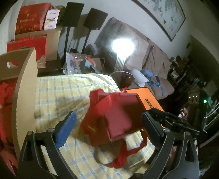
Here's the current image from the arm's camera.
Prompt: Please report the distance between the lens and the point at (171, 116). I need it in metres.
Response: 0.182

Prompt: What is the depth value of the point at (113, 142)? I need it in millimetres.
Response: 219

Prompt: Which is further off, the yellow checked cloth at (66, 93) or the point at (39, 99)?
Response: yellow checked cloth at (66, 93)

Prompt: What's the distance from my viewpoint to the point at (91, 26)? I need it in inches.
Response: 26.1

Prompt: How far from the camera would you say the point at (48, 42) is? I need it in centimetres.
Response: 41.6

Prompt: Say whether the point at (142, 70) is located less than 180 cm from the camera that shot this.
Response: Yep.

